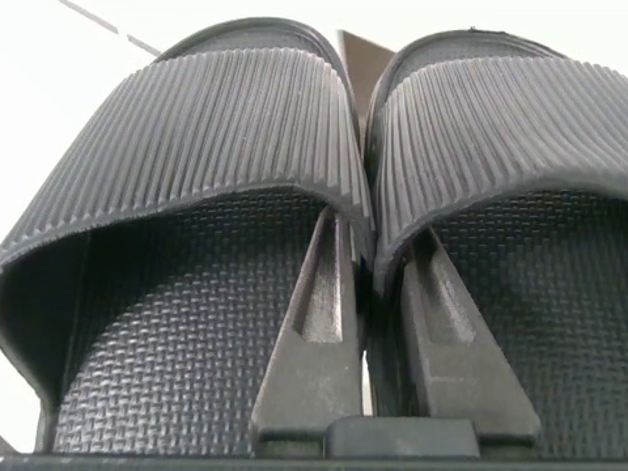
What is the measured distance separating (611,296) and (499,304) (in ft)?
0.087

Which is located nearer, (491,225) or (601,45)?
(491,225)

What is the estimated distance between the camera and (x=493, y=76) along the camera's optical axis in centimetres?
9.6

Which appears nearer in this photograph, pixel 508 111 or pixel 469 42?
pixel 508 111

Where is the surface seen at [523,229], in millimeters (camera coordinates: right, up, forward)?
(55, 2, 109)

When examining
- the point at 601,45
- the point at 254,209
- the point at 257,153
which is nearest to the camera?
the point at 257,153

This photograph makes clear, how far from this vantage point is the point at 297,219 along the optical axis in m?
0.112

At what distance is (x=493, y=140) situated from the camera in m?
0.076

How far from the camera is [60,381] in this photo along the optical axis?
0.101 m

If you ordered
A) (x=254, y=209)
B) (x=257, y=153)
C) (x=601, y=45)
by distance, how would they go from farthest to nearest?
(x=601, y=45) > (x=254, y=209) > (x=257, y=153)

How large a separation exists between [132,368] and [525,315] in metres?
0.092

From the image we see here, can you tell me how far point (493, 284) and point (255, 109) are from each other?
70mm

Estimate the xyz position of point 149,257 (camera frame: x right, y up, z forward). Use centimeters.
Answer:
(-4.2, -0.5, 11.3)

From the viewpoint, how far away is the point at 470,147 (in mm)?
77

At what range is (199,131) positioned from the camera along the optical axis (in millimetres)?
86

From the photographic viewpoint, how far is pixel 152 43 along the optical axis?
1.489 m

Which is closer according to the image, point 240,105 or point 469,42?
point 240,105

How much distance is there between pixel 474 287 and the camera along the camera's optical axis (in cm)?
10.4

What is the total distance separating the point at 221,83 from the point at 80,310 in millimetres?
65

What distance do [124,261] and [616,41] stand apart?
0.630 metres

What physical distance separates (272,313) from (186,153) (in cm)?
4.1

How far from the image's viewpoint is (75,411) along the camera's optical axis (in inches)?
3.80

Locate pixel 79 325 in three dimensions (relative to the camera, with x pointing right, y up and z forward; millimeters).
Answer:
(-56, -22, 107)
